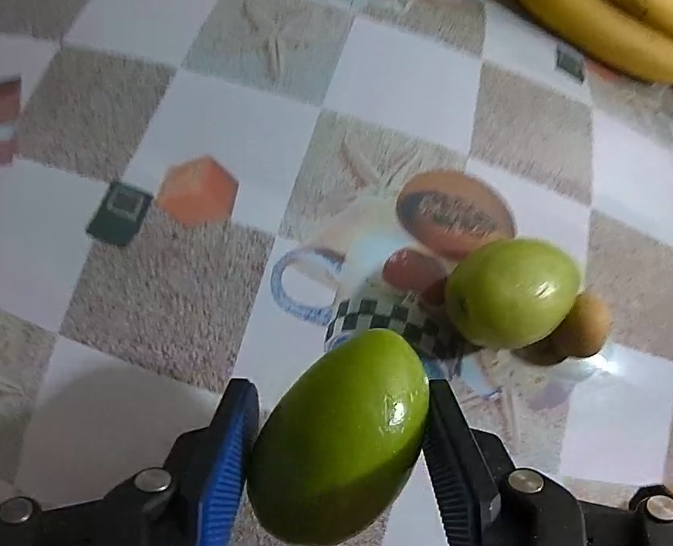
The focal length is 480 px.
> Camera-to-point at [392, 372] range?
approximately 4.1 inches
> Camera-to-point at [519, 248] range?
approximately 6.2 inches
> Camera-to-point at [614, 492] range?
approximately 6.6 inches
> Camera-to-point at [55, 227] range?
approximately 6.5 inches
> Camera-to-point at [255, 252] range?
approximately 6.9 inches
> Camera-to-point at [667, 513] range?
approximately 2.5 inches
